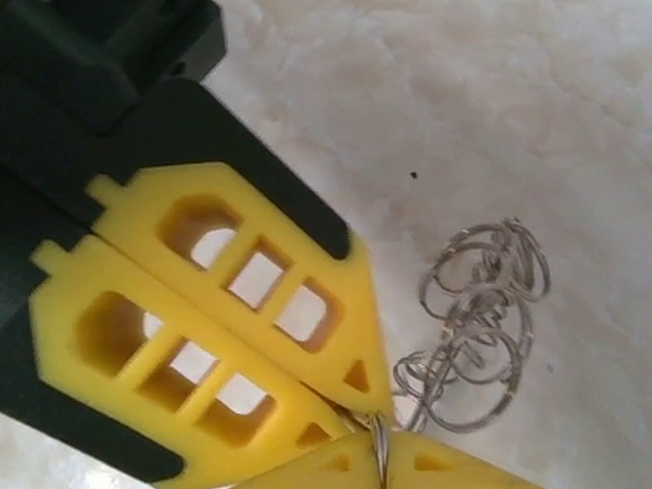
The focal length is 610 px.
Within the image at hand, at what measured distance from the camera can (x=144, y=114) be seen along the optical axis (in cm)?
8.8

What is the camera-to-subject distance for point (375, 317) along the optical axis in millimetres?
108

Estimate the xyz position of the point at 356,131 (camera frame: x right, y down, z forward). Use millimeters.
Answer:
(17, -60, 324)

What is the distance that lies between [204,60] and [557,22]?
0.257m

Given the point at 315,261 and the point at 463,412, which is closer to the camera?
the point at 315,261

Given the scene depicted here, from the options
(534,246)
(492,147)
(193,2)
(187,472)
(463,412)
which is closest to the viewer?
(187,472)

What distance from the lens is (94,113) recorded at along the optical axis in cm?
8.6

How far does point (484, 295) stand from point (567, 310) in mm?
37

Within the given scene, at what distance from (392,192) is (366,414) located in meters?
0.205

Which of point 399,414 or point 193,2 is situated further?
point 399,414

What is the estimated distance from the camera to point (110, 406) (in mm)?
92

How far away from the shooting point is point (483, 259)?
277 millimetres

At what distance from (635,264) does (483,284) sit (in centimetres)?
6.9

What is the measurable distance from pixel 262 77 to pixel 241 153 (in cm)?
27.4

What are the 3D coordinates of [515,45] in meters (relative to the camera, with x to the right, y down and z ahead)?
(0.105, -0.111, 0.327)

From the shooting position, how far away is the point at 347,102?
0.334m

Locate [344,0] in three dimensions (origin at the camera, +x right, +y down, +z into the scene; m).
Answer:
(0.012, -0.149, 0.369)

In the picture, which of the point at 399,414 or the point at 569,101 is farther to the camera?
the point at 569,101

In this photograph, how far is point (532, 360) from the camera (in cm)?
25.2

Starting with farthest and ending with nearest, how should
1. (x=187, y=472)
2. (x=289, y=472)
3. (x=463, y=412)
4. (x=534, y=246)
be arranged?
(x=534, y=246) > (x=463, y=412) > (x=187, y=472) > (x=289, y=472)

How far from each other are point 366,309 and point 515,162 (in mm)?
214

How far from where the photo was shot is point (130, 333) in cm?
10.7

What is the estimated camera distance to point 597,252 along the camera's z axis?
0.266 m
